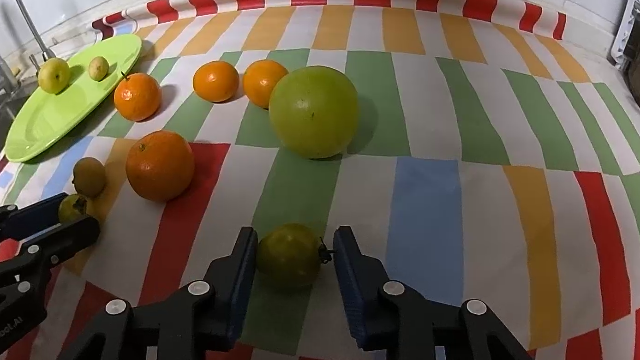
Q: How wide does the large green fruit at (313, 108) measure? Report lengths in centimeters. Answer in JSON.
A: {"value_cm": 4.6}
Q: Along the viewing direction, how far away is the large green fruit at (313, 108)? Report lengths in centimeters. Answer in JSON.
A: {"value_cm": 13.3}
